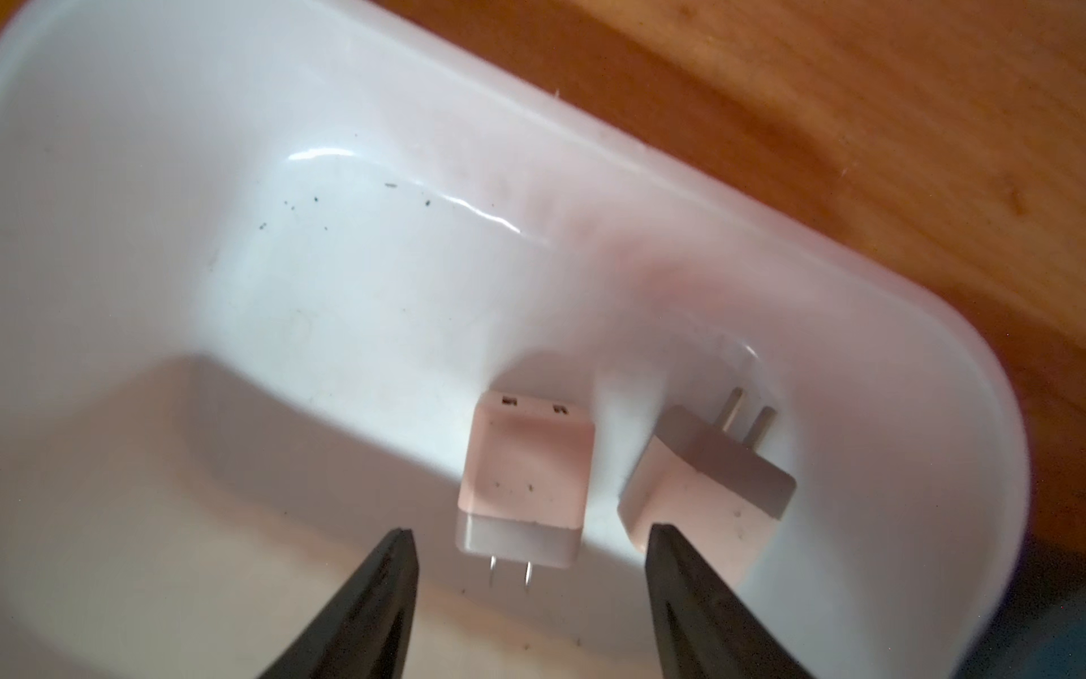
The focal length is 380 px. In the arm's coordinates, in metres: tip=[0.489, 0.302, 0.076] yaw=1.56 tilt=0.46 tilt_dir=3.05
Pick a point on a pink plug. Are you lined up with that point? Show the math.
Pink plug: pixel (524, 488)
Going straight down, the gripper lands at: (529, 502)
Gap right in the picture ≈ -0.002 m
Gap up in the picture ≈ 0.004 m
Picture right, in the arm's axes = (cos(yaw), sin(yaw)) = (cos(1.56), sin(1.56)) = (0.011, 1.000)
Picture up, in the arm's axes = (-sin(yaw), cos(yaw)) = (-1.000, 0.011)
Move = gap right × picture right + gap up × picture up = -0.002 × (0.011, 1.000) + 0.004 × (-1.000, 0.011) = (-0.004, -0.002) m
New position = tip + move = (0.489, 0.302) + (-0.004, -0.002) = (0.485, 0.300) m
Distance to move = √((-0.004)² + (-0.002)²) = 0.004 m
Lined up (within 0.02 m)? 0.004 < 0.02, so yes
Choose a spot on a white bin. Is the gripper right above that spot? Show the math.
White bin: pixel (294, 176)
Going straight down, the gripper lands at: (529, 502)
Gap right in the picture ≈ -0.085 m
Gap up in the picture ≈ 0.102 m
Picture right, in the arm's axes = (cos(yaw), sin(yaw)) = (cos(1.56), sin(1.56)) = (0.011, 1.000)
Picture up, in the arm's axes = (-sin(yaw), cos(yaw)) = (-1.000, 0.011)
Move = gap right × picture right + gap up × picture up = -0.085 × (0.011, 1.000) + 0.102 × (-1.000, 0.011) = (-0.103, -0.084) m
New position = tip + move = (0.489, 0.302) + (-0.103, -0.084) = (0.386, 0.218) m
Distance to move = √((-0.103)² + (-0.084)²) = 0.133 m
Lined up (within 0.02 m)? 0.133 ≥ 0.02, so no
